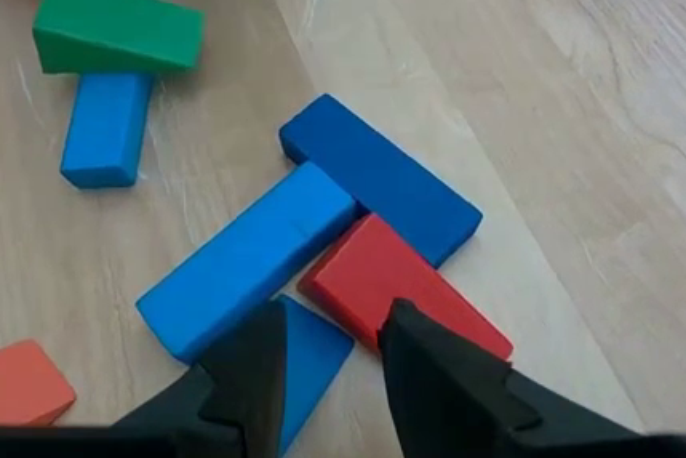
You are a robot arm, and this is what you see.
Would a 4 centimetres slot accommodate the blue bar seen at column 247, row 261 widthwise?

yes

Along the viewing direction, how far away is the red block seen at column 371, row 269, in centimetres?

15 centimetres

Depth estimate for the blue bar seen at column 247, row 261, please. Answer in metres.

0.16 metres

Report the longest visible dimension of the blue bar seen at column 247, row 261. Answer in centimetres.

7 centimetres

